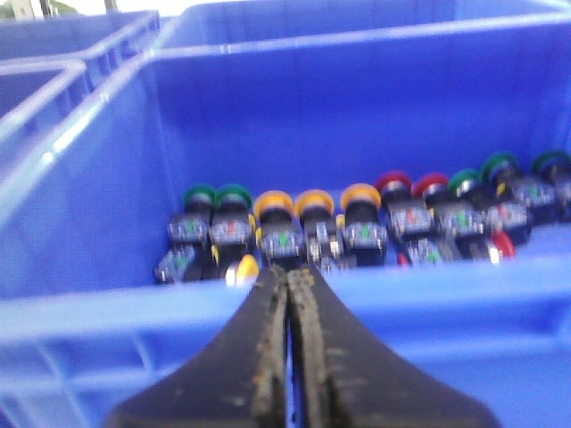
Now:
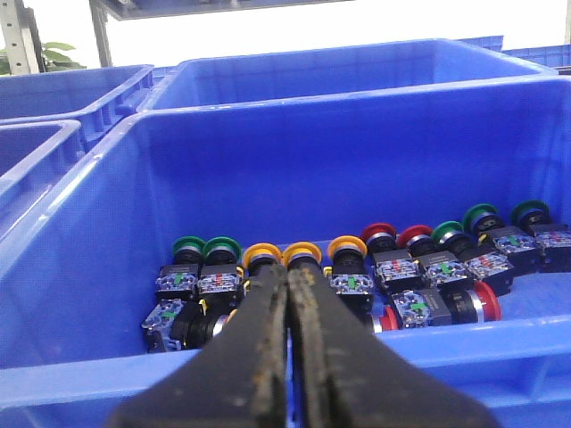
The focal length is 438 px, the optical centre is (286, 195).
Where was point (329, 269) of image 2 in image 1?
[342, 217]
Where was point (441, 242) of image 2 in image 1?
[458, 191]
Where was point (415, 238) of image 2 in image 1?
[431, 187]
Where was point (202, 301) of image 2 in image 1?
[214, 248]
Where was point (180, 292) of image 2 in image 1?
[192, 238]
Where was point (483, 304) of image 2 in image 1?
[499, 252]
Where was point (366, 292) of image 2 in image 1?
[379, 240]
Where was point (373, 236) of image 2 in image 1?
[387, 185]
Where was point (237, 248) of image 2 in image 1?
[249, 197]
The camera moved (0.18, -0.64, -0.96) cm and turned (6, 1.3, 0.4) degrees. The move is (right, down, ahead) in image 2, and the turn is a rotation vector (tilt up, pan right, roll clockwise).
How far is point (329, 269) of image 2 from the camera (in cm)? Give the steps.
Match in image 1: (342, 217)
Lens distortion: small
With the camera's turn undone = (342, 217) rotated by (-6, -1.3, -0.4) degrees = (333, 263)
Parallax in y = 263 - 269 = -6 px, too small to triangulate
Depth ≈ 39.7 cm
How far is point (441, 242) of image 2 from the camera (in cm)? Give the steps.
Match in image 1: (458, 191)
Lens distortion: small
With the camera's turn undone = (458, 191) rotated by (-6, -1.3, -0.4) degrees = (447, 236)
Parallax in x = 447 - 441 = 6 px, too small to triangulate
Depth ≈ 42.1 cm
